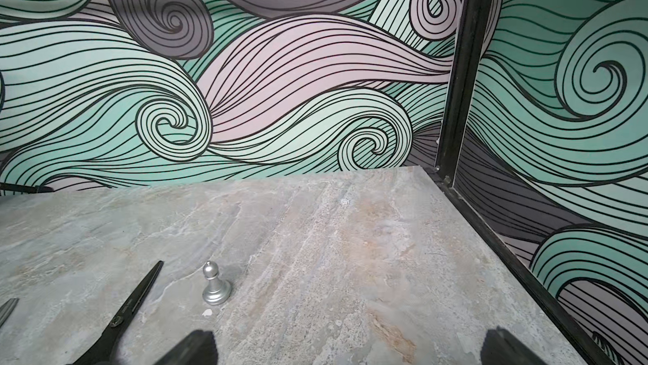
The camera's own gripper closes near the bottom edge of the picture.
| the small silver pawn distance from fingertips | 21.5 cm |
